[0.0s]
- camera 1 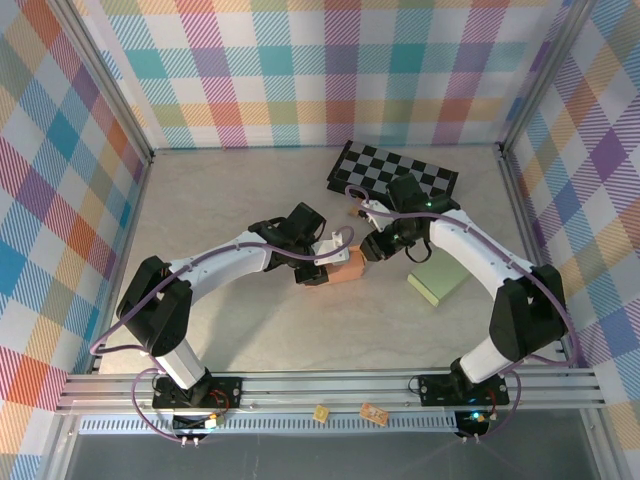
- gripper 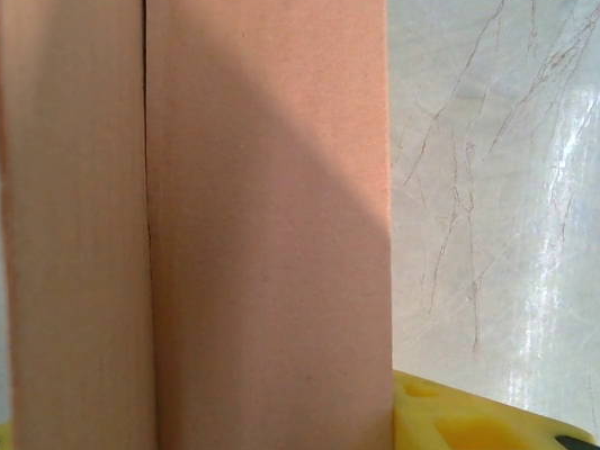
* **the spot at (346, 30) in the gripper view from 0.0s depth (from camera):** 7.0 cm
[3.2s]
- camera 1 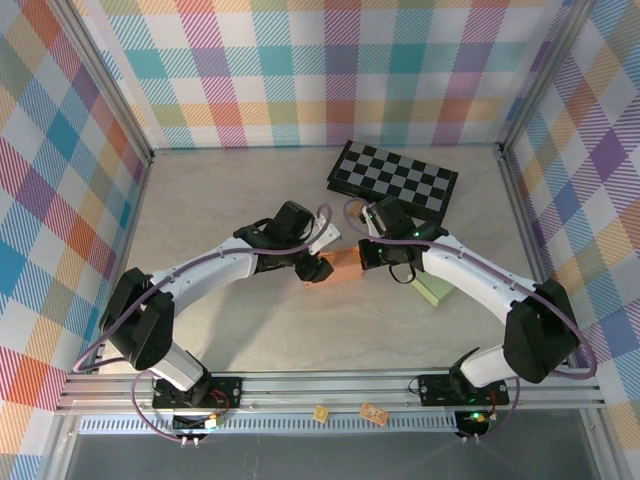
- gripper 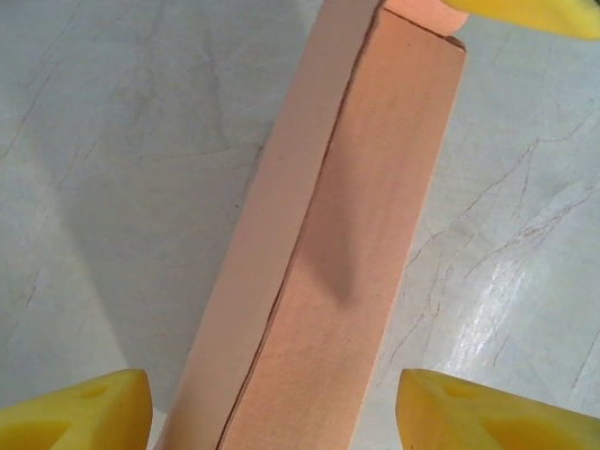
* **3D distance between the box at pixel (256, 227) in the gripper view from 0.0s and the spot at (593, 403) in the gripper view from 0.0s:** 16.7 cm
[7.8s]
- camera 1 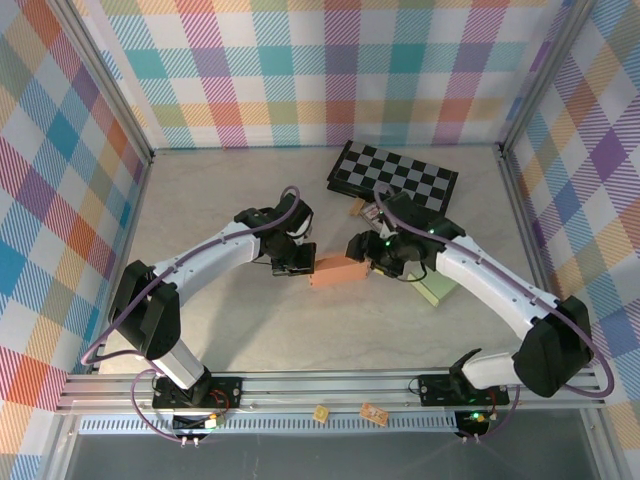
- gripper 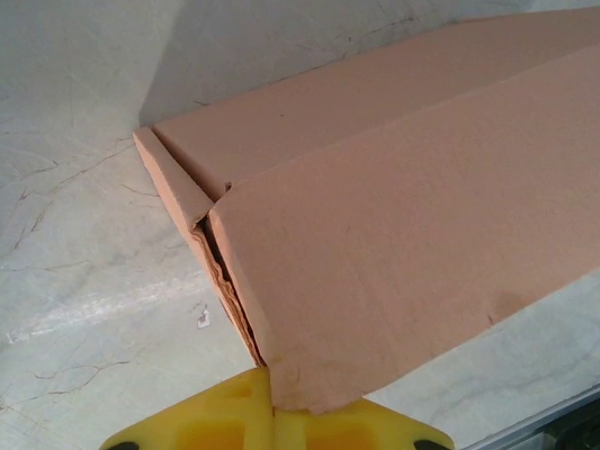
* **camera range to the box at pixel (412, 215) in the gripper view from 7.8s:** 8.2 cm
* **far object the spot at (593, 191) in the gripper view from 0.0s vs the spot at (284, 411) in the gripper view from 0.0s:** the spot at (593, 191) in the gripper view from 0.0s
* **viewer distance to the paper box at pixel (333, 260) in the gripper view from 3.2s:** 10.2 cm
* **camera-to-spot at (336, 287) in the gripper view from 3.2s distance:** 10.2 cm
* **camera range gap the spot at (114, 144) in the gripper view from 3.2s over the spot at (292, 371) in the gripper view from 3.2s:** 11.2 cm
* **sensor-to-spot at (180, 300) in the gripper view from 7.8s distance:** 19.0 cm
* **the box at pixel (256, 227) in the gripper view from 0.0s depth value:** 6.8 cm
